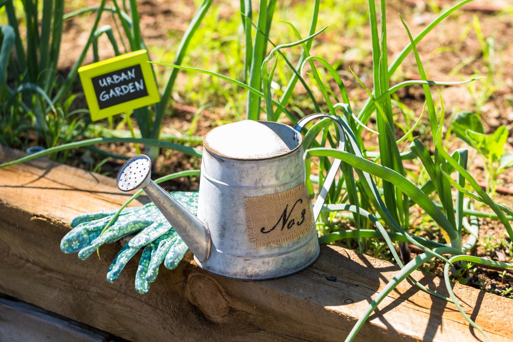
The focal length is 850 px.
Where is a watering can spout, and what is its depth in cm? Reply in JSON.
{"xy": [166, 205], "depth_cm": 109.3}
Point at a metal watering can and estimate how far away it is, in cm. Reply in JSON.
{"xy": [244, 199], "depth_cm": 111.5}
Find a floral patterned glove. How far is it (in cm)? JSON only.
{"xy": [146, 238], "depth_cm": 119.4}
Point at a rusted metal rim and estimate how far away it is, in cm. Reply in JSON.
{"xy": [254, 159], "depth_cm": 109.3}
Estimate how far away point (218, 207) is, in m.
1.13
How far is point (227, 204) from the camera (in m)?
1.12
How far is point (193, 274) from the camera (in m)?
1.20
